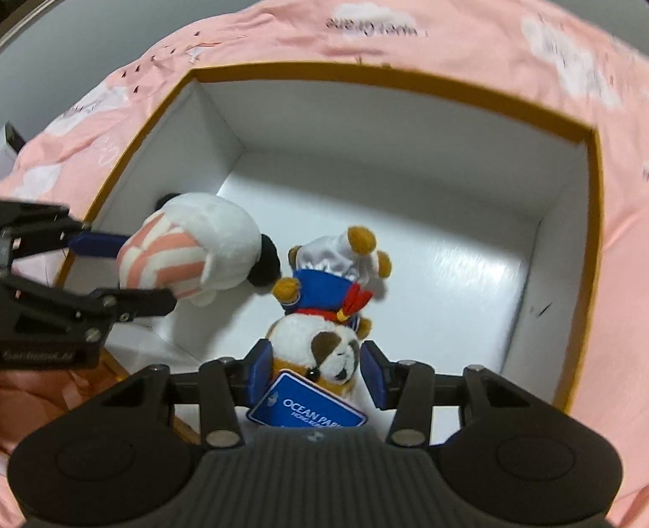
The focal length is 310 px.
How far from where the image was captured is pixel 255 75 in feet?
0.66

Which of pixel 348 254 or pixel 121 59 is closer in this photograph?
pixel 348 254

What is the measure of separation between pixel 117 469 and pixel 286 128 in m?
0.27

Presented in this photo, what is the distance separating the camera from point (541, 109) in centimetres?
12.3

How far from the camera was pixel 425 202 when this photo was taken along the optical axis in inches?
9.53

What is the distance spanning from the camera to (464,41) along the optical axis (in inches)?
13.87

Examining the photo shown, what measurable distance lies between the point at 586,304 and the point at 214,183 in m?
0.31

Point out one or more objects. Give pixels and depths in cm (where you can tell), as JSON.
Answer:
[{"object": "blue sailor suit", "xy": [321, 283], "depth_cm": 17.7}, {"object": "blue tag", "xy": [309, 403]}]

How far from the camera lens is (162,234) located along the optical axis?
0.17 m

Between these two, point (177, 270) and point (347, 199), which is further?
point (347, 199)

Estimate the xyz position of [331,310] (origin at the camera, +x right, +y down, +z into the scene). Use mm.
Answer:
(4, 25, 173)

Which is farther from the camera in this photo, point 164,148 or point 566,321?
point 164,148

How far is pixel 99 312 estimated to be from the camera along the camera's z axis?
0.12 m

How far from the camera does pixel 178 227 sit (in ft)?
0.57

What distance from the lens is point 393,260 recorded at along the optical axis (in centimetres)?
23.3

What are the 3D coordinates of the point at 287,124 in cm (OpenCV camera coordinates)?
(-3.1, -11.8, 24.9)

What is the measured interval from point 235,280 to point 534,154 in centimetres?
21.2
